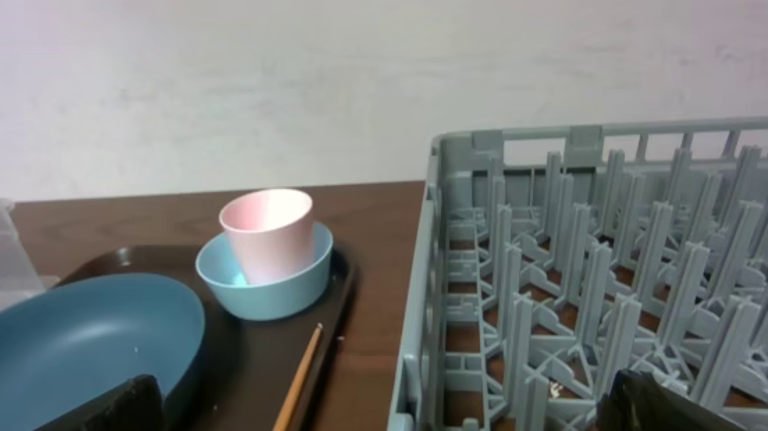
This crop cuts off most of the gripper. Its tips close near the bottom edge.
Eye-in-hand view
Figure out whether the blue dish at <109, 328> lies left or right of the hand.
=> Going by the photo, left.
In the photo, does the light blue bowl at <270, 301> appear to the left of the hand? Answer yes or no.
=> Yes.
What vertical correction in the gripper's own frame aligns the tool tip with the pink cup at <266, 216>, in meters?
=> The gripper's vertical error to the pink cup at <266, 216>, expressed in its own frame, is 0.066 meters down.
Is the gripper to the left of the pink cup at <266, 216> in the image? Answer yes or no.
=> No.
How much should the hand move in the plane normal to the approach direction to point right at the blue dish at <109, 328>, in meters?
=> The gripper should go 0.227 meters left and 0.148 meters down.
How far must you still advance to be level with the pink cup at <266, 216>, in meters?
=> 0.296 meters in the pointing direction.
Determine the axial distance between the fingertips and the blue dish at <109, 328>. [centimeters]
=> 24.3 centimeters more.
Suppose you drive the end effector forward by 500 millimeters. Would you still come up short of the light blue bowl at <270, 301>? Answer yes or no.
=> No.
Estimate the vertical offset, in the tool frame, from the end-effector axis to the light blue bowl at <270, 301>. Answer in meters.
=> It's 0.118 meters down in the gripper's frame.
